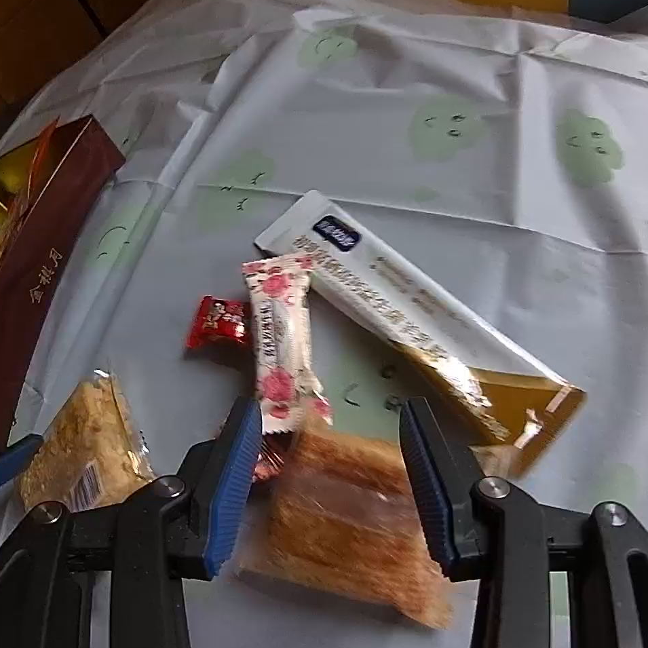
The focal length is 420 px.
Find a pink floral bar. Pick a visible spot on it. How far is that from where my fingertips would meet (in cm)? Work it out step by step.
Where the fingertips would meet: pixel (332, 411), depth ≈ 12.9 cm
Pink floral bar: pixel (281, 345), depth ≈ 16.6 cm
Forward = object depth − fingertip depth = 16.6 − 12.9 = 3.7 cm
Right of the fingertips ≈ -2.0 cm
Down from the fingertips ≈ -1.7 cm
Straight-line distance = √(forward² + right² + down²) = √(3.7² + (-2.0)² + (-1.7)²) = 4.5 cm
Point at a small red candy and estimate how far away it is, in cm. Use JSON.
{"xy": [220, 325], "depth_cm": 18.4}
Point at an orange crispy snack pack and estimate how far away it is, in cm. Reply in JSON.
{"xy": [346, 515], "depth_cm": 12.5}
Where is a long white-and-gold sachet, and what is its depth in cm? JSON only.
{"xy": [421, 325], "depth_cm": 16.4}
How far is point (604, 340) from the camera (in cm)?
15.0
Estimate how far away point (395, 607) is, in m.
0.115
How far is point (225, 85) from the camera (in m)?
0.292
